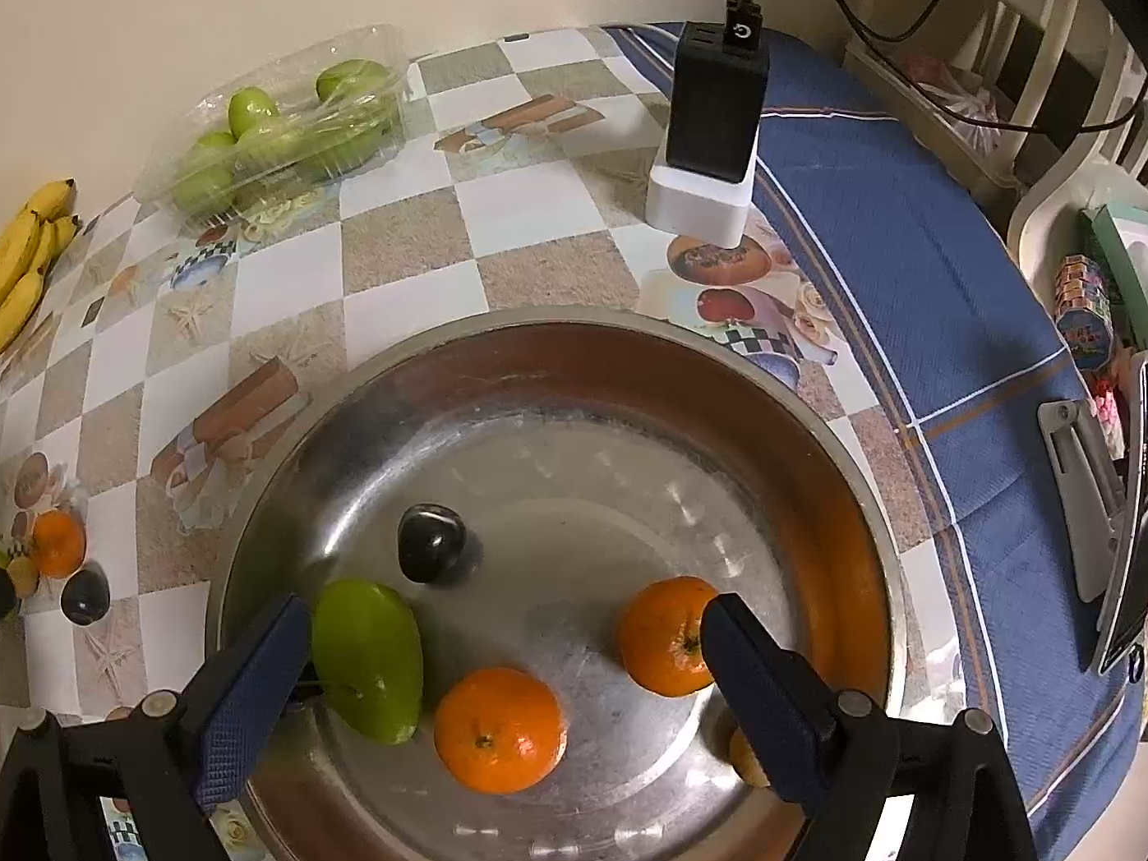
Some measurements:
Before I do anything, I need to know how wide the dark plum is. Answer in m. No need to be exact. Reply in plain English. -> My estimate is 0.02 meters.
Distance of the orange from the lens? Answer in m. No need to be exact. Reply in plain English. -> It's about 0.13 meters away.
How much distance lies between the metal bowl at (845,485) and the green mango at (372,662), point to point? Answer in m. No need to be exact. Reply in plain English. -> Estimated: 0.16 meters.
